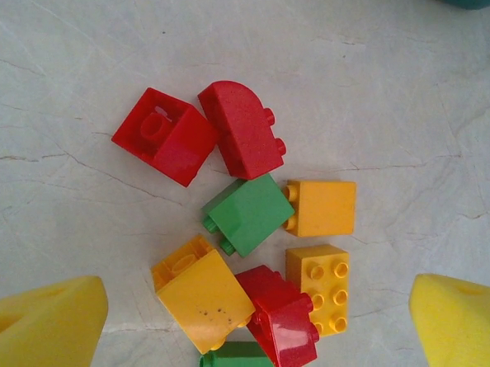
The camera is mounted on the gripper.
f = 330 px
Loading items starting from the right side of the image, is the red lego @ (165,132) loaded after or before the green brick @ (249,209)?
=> after
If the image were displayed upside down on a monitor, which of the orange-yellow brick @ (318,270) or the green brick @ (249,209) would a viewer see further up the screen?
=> the orange-yellow brick
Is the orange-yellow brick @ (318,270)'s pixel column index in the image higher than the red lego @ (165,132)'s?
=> yes
